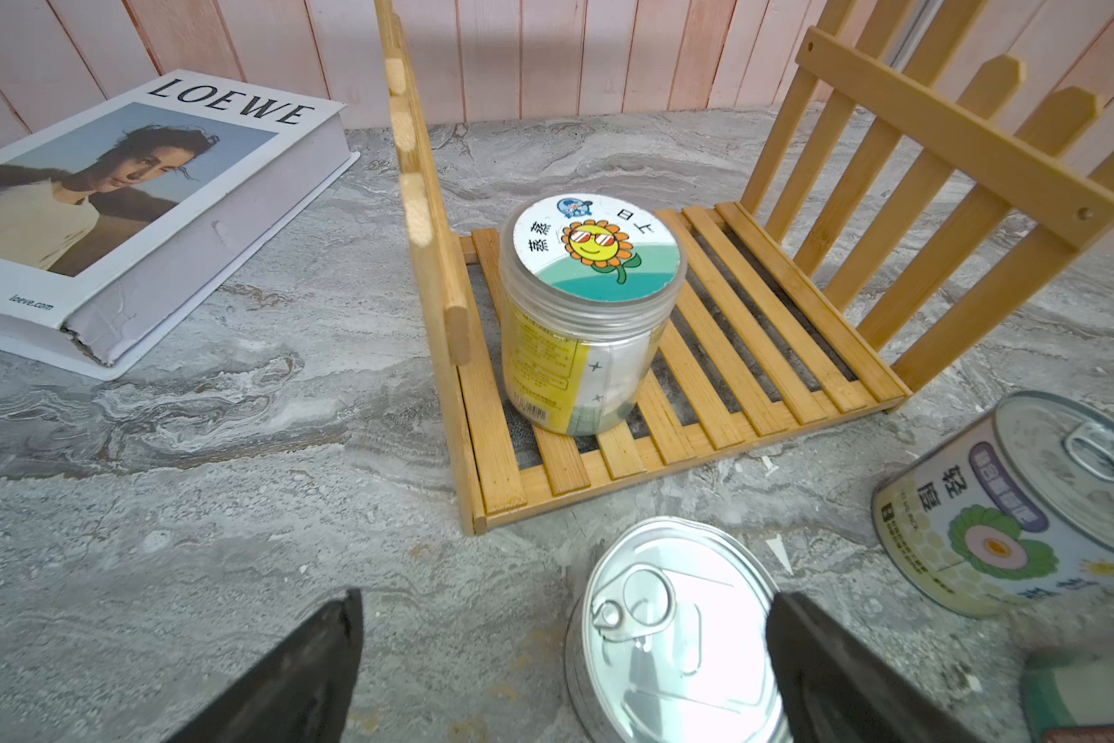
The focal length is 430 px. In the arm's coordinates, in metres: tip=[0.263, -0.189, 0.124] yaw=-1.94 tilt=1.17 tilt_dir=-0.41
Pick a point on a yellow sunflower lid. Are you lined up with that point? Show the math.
Yellow sunflower lid: at (594, 246)
Going straight down, the gripper lands at: (538, 680)
Gap right in the picture ≈ 0.014 m
Gap up in the picture ≈ 0.136 m
Picture right, in the arm's axes = (cos(yaw), sin(yaw)) = (cos(-1.94), sin(-1.94)) = (-0.361, -0.933)
Picture up, in the arm's axes = (-sin(yaw), cos(yaw)) = (0.933, -0.361)
Move = gap right × picture right + gap up × picture up = 0.014 × (-0.361, -0.933) + 0.136 × (0.933, -0.361) = (0.122, -0.062) m
Goal = tip + move = (0.263, -0.189) + (0.122, -0.062) = (0.385, -0.251) m
Length of the move = √(0.122² + (-0.062)²) = 0.137 m
Lined up (within 0.02 m)? 0.137 ≥ 0.02, so no
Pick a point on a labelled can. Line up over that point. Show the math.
Labelled can: at (1044, 508)
Going straight down, the gripper lands at: (538, 680)
Gap right in the picture ≈ 0.191 m
Gap up in the picture ≈ 0.046 m
Picture right, in the arm's axes = (cos(yaw), sin(yaw)) = (cos(-1.94), sin(-1.94)) = (-0.361, -0.933)
Picture up, in the arm's axes = (-sin(yaw), cos(yaw)) = (0.933, -0.361)
Move = gap right × picture right + gap up × picture up = 0.191 × (-0.361, -0.933) + 0.046 × (0.933, -0.361) = (-0.026, -0.195) m
Goal = tip + move = (0.263, -0.189) + (-0.026, -0.195) = (0.237, -0.384) m
Length of the move = √((-0.026)² + (-0.195)²) = 0.197 m
Lined up to begin with (within 0.02 m)? 0.197 ≥ 0.02, so no
